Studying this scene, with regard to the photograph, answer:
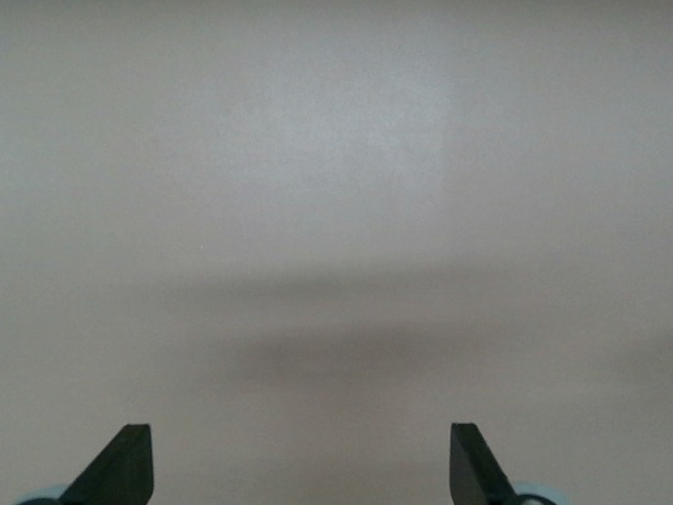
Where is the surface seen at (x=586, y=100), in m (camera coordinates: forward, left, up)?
(0.488, -0.243, 0.148)

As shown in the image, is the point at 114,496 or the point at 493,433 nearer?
the point at 114,496

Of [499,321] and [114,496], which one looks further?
[499,321]

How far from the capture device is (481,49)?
48.3cm

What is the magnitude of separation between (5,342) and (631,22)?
2.327ft

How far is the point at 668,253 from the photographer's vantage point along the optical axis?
20.08 inches

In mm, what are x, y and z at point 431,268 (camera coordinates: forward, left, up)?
(518, -97, -16)

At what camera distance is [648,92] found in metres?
0.486

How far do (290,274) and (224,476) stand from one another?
0.238 m

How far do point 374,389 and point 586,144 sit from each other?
1.074ft

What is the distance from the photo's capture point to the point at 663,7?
1.555 feet

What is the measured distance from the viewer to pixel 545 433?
542mm

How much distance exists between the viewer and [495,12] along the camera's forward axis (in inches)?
18.80

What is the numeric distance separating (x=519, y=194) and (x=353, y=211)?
16.6 centimetres

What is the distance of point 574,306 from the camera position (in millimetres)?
521

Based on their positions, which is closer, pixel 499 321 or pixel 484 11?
pixel 484 11

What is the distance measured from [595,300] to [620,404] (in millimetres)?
118

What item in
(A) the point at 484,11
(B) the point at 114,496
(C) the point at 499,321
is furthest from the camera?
(C) the point at 499,321

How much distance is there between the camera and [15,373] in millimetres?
538

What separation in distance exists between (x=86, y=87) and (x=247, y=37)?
166mm

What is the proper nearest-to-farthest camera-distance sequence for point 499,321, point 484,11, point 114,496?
1. point 114,496
2. point 484,11
3. point 499,321

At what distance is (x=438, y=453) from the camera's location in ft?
1.804

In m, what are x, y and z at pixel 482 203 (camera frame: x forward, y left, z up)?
(0.505, -0.146, 0.049)
